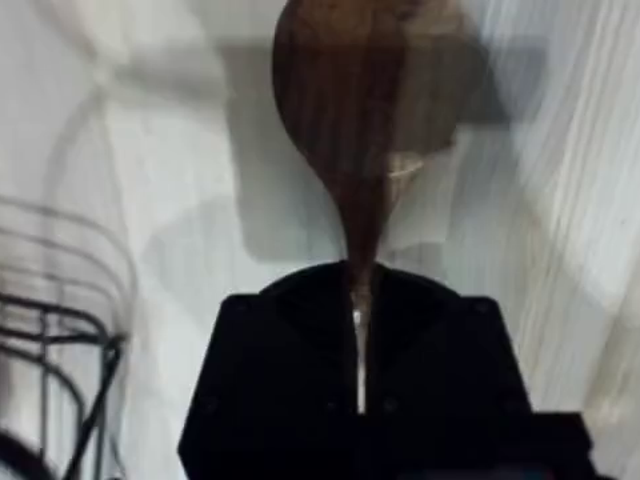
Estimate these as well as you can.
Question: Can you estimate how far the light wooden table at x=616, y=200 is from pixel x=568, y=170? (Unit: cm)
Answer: 2.7 cm

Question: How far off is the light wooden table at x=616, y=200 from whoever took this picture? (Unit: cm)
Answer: 19.8 cm

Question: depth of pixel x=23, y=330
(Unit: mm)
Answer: 250 mm

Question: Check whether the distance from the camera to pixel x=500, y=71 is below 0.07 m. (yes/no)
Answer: no

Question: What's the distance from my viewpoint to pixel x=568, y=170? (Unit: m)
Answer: 0.194 m

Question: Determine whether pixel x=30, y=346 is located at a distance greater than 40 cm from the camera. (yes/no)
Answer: no

